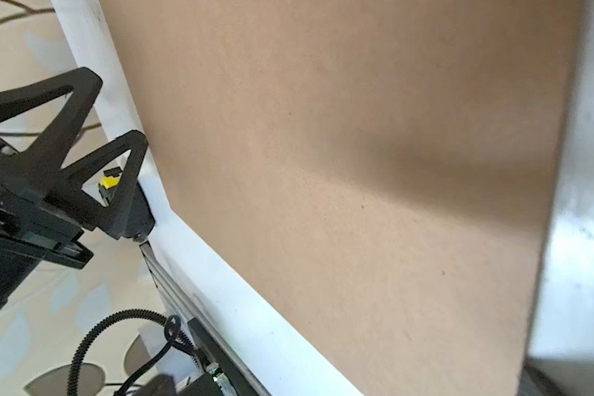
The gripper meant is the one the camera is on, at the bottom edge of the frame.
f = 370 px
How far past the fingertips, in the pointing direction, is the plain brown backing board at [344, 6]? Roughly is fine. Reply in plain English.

In the gripper's forward direction, the gap from the tips to the plain brown backing board measures 4 cm.

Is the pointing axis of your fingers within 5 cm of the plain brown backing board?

No

